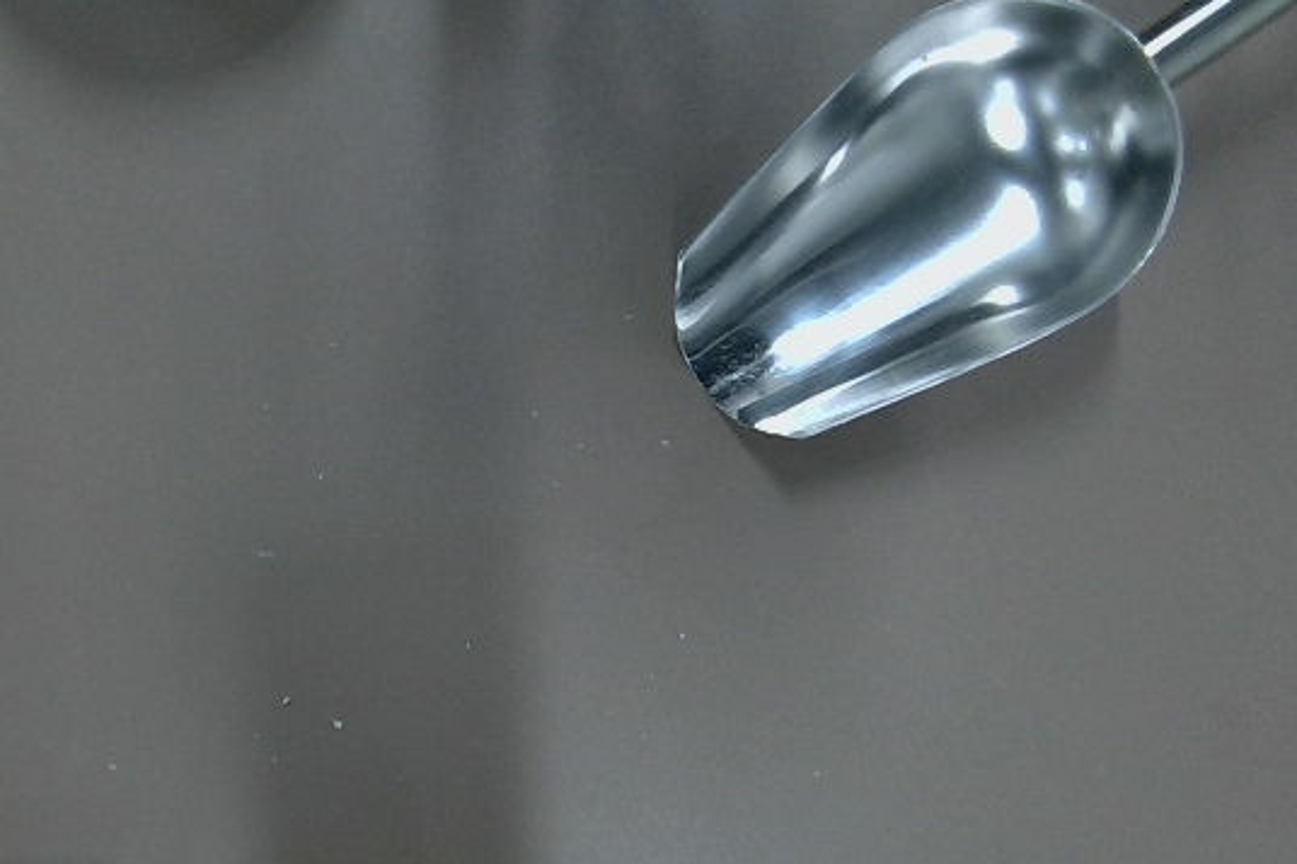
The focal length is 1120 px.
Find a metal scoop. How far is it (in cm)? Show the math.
Pixel: (983, 182)
Edge pixels: (874, 57), (1110, 294)
Apparent span = sqrt((1110 - 874)^2 + (294 - 57)^2) = 334 px
True span: about 9.7 cm
Depth = focal length * true span / apparent span = 1120 * 9.7 / 334 = 32.5 cm
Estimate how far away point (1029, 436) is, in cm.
35.5
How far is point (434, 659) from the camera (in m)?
0.373
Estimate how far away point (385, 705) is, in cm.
37.5
